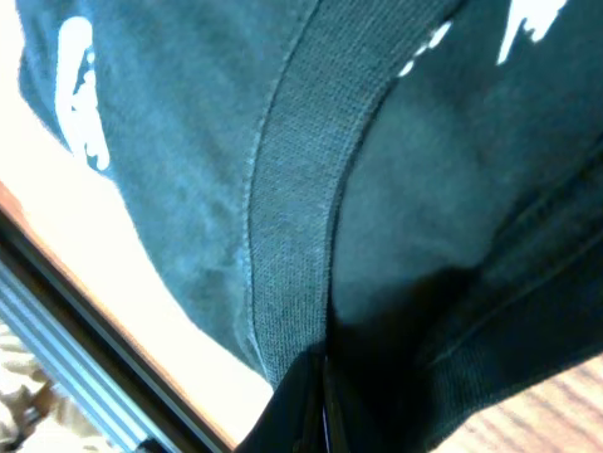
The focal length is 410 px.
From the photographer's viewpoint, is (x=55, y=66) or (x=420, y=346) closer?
(x=420, y=346)

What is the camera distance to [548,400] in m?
0.108

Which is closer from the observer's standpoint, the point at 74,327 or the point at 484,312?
the point at 484,312

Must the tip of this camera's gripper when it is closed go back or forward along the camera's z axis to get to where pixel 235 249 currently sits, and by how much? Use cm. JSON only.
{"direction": "forward", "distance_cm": 2.2}

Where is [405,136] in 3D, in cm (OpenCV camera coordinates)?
(2.2, -1.9, 8.5)

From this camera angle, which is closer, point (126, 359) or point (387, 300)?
point (387, 300)

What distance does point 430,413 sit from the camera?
101 mm

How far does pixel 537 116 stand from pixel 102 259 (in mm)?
194

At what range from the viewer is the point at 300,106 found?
92 millimetres

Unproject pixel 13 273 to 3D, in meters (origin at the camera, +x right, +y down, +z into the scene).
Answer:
(-0.155, 0.025, 0.225)

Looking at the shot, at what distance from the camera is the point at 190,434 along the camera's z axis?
8.37 inches

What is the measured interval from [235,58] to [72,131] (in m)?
0.077

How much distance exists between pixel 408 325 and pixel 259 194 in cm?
5.0

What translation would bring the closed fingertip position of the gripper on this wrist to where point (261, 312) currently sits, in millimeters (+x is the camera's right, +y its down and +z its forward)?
(-14, -12, 14)

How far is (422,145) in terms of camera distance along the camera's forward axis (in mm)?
85

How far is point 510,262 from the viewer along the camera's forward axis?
91 mm

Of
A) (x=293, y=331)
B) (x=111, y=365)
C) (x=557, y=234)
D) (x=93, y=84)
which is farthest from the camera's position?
(x=111, y=365)

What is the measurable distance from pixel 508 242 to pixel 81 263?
0.204 metres

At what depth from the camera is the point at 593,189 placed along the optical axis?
8.0 centimetres

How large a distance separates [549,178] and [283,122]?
0.059 m

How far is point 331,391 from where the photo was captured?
0.071 metres

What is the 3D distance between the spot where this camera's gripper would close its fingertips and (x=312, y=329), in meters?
0.014

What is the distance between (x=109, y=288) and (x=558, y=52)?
0.686 feet

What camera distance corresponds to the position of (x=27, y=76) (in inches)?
5.91

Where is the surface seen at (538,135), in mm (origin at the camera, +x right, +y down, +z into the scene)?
(48, -18, 80)

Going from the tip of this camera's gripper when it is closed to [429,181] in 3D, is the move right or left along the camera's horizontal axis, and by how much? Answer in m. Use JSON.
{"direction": "right", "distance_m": 0.024}

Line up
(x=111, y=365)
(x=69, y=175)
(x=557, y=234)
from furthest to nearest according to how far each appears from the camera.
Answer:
(x=111, y=365)
(x=69, y=175)
(x=557, y=234)
